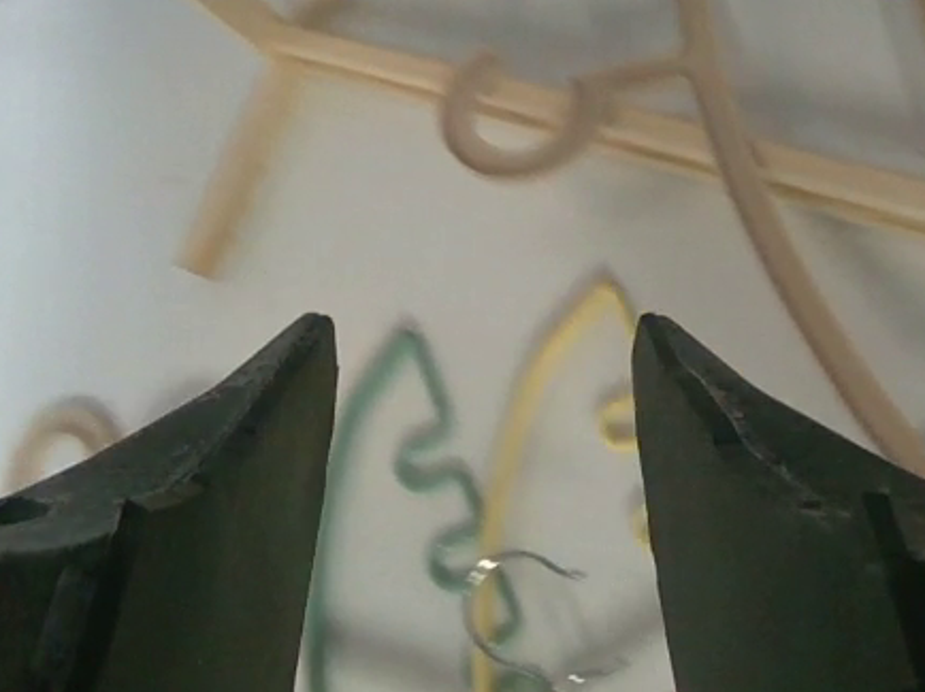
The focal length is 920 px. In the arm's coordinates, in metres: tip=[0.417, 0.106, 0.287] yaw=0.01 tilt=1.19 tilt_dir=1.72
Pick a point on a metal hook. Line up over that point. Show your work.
Metal hook: at (491, 563)
Going straight down, the gripper lands at: (704, 425)
Error right in the picture ≈ -0.101 m
Error up in the picture ≈ -0.059 m
Picture right, in the arm's axes = (cos(yaw), sin(yaw)) = (cos(0.01), sin(0.01)) = (1.000, 0.010)
Picture up, in the arm's axes = (-sin(yaw), cos(yaw)) = (-0.010, 1.000)
Move = error right · picture right + error up · picture up = -0.101 · (1.000, 0.010) + (-0.059) · (-0.010, 1.000) = (-0.100, -0.060) m
Target = tip + move = (0.417, 0.106) + (-0.100, -0.060) = (0.317, 0.046) m
Distance to move = √((-0.100)² + (-0.060)²) = 0.117 m
Lined up to begin with (within 0.02 m)? 0.117 ≥ 0.02, so no
